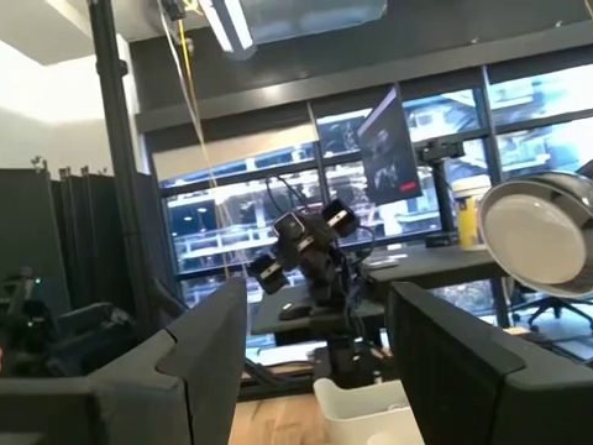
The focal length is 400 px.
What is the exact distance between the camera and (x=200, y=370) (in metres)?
0.065

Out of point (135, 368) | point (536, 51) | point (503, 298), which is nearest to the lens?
point (135, 368)

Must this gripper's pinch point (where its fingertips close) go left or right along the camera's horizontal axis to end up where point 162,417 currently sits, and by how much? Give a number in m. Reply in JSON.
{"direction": "left", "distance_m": 0.024}

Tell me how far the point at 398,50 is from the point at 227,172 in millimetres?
1878

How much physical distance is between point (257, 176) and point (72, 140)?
1.573 metres

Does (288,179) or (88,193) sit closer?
(88,193)

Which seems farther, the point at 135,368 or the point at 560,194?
the point at 560,194

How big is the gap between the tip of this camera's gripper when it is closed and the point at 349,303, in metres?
0.668

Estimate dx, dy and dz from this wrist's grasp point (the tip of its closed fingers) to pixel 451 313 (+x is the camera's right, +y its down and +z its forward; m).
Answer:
(0.024, 0.000, -0.027)

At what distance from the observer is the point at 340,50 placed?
3.558 metres

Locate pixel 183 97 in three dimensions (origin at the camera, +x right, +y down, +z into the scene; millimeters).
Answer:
(-1060, -1176, 3716)

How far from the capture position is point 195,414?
0.206 feet

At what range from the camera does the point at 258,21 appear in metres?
3.296

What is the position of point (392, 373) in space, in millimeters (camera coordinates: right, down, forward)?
(176, 278, 741)

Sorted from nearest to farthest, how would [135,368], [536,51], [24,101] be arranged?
[135,368], [24,101], [536,51]

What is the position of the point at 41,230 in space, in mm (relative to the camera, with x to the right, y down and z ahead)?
(-1628, 51, 2490)

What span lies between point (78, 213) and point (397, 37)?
9.706 feet

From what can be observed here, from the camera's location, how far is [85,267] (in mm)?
2666

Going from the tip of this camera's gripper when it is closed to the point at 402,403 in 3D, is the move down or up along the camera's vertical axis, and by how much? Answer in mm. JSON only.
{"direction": "down", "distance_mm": 250}

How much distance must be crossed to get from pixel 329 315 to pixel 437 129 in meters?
3.445

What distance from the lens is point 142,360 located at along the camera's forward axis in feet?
0.204

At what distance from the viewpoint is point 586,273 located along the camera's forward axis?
36.0 centimetres

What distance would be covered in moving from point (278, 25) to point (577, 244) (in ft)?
11.318

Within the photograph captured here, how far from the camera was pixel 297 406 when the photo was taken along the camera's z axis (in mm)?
701

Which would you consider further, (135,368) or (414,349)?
(414,349)

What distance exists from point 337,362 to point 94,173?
295.8cm

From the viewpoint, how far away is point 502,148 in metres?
3.761
